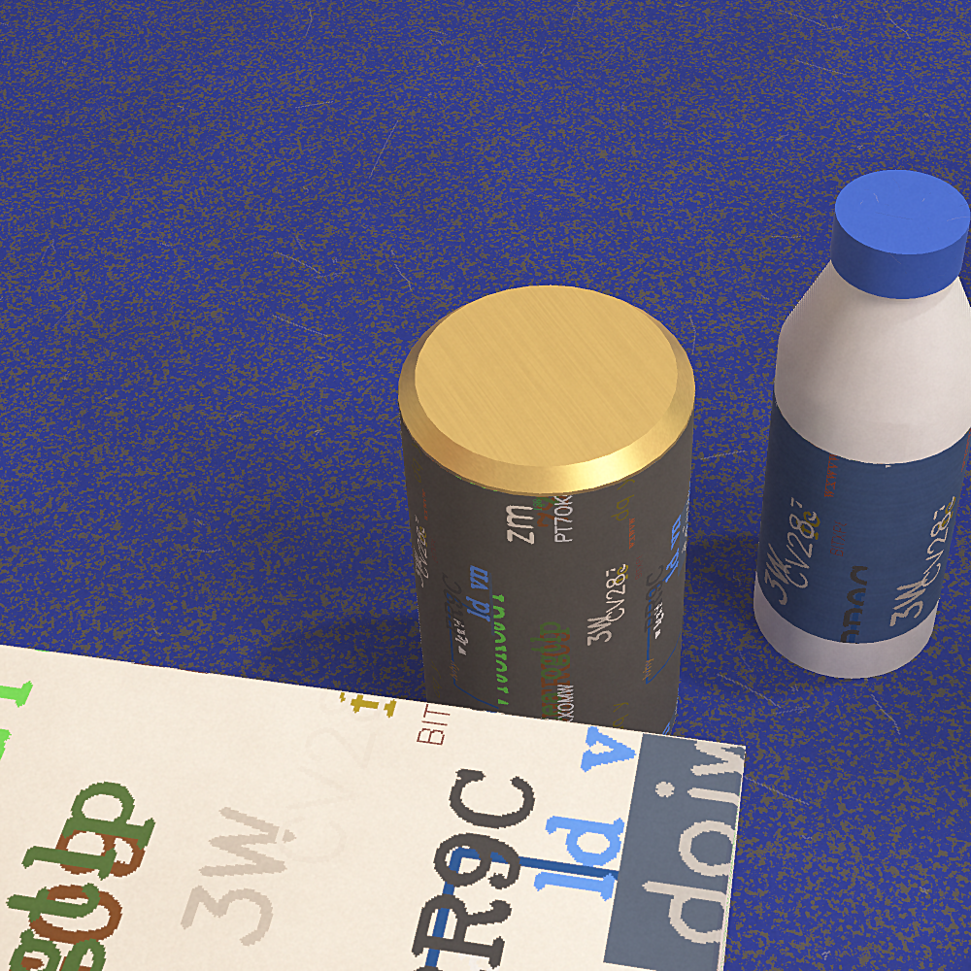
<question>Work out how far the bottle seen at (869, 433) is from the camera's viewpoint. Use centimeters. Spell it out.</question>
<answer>Forty-six centimetres.</answer>
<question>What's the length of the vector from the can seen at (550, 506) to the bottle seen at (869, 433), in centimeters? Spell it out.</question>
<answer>Nine centimetres.</answer>
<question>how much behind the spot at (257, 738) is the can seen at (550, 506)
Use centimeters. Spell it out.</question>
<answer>Ten centimetres.</answer>
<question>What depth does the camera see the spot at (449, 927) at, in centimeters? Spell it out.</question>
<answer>Thirty centimetres.</answer>
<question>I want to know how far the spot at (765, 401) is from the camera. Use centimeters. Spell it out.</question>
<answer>Sixty centimetres.</answer>
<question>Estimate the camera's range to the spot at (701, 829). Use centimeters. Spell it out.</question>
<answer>Thirty-one centimetres.</answer>
